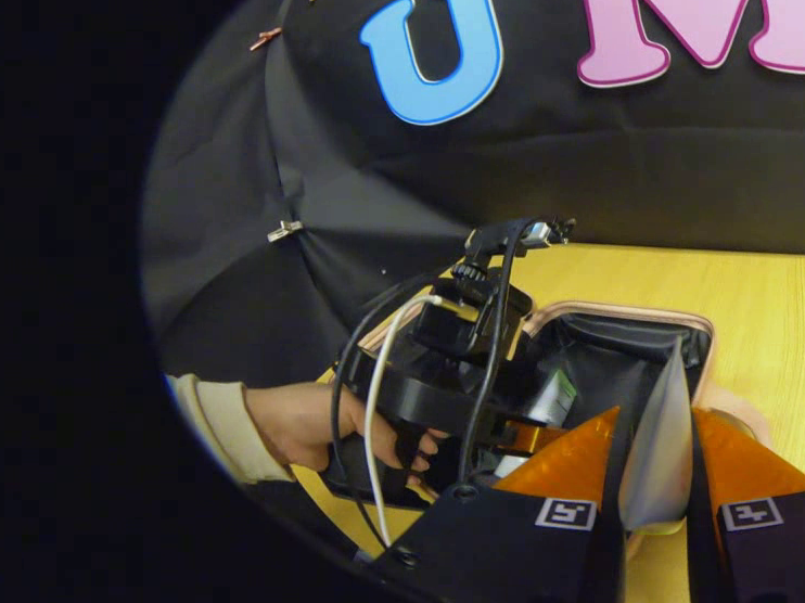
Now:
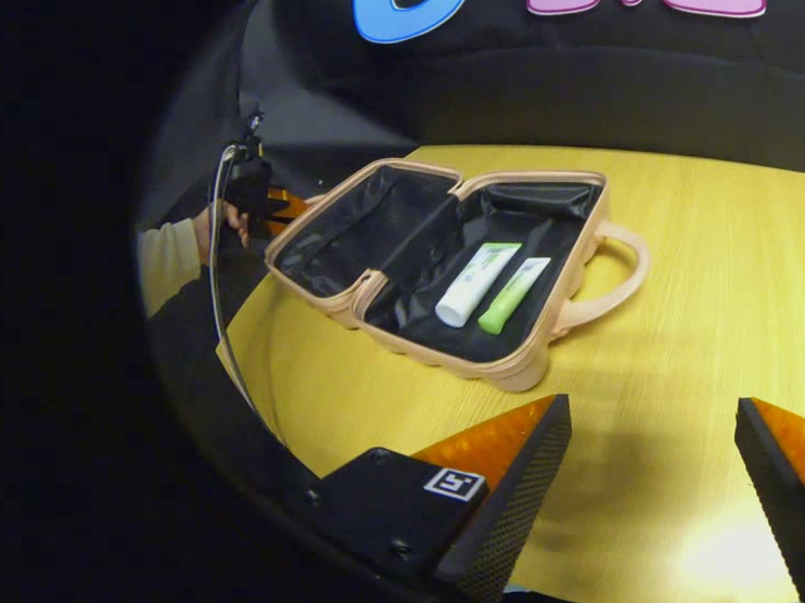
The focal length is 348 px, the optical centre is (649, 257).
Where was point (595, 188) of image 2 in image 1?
[697, 333]
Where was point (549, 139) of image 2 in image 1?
[632, 239]
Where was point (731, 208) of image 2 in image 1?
out of view
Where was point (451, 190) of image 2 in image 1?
[520, 324]
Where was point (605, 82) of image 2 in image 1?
[693, 172]
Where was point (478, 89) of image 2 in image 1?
[541, 181]
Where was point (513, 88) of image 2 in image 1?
[582, 180]
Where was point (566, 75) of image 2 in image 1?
[644, 164]
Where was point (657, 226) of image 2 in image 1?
[772, 354]
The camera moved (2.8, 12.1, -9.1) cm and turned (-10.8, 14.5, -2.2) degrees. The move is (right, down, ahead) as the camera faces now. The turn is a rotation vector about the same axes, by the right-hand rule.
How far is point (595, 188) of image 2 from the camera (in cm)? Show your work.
Match in image 1: (697, 333)
Lens distortion: too large to triangulate
Estimated depth: about 44.9 cm
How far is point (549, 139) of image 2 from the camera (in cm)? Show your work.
Match in image 1: (632, 239)
Lens distortion: too large to triangulate
Estimated depth: about 64.9 cm
